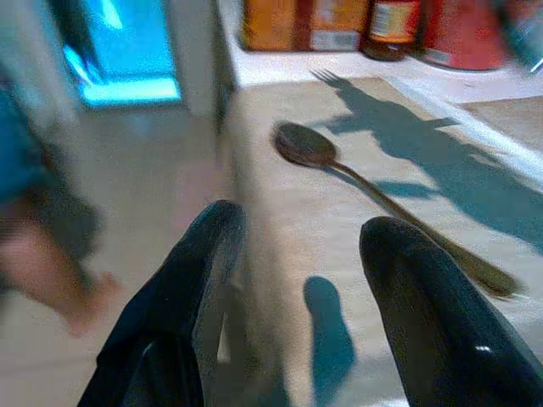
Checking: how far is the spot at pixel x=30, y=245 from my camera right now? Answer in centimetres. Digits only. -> 84.6
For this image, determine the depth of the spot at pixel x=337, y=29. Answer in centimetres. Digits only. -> 47.9
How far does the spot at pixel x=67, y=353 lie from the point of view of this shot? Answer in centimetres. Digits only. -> 91.0
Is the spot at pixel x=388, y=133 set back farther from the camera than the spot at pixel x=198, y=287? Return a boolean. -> True
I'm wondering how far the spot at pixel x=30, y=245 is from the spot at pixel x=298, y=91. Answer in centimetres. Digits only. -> 82.5
